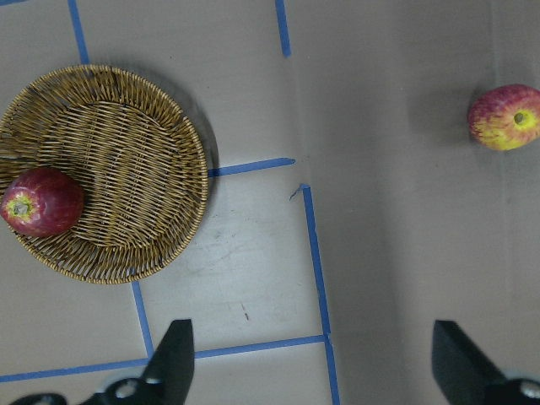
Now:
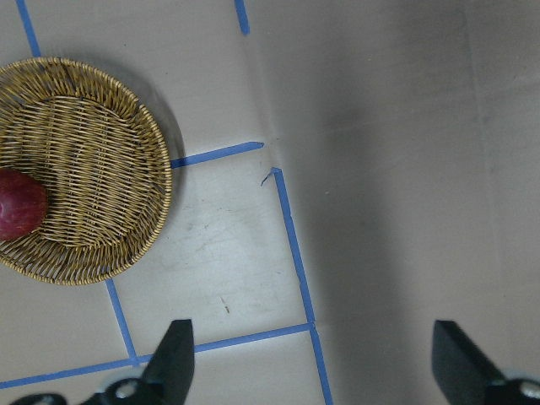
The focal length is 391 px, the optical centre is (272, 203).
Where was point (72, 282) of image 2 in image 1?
[102, 281]
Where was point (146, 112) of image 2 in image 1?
[189, 124]
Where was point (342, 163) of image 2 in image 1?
[368, 184]
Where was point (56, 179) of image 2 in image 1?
[92, 180]
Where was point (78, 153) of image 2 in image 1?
[116, 157]
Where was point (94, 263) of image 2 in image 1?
[124, 264]
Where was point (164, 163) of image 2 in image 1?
[202, 173]
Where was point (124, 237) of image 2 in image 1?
[154, 240]
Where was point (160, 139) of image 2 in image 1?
[200, 150]
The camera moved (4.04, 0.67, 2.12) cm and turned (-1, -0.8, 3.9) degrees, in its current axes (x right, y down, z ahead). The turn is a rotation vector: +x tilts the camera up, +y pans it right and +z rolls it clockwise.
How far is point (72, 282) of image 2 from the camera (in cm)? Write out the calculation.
Same point in image 1: (102, 281)
Lens distortion: small
Without the rotation = (102, 281) rotated by (1, 0.8, -3.9) degrees = (114, 285)
Shift in x = 114 - 72 = 42 px
Pixels from centre = 114 - 272 = -158 px
Depth = (focal length * move right - pixels from centre * move ahead) / shift = (391 * 4.04 - (-158) * 2.12) / 42 = (1579.64 - (-334.96)) / 42 = 1914.6 / 42 = 45.6 cm
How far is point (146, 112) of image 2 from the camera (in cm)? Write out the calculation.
Same point in image 1: (189, 124)
Lens distortion: small
Without the rotation = (189, 124) rotated by (1, 0.8, -3.9) degrees = (189, 123)
Shift in x = 189 - 146 = 43 px
Pixels from centre = 189 - 272 = -83 px
Depth = (focal length * move right - pixels from centre * move ahead) / shift = (391 * 4.04 - (-83) * 2.12) / 43 = (1579.64 - (-175.96)) / 43 = 1755.6 / 43 = 40.8 cm
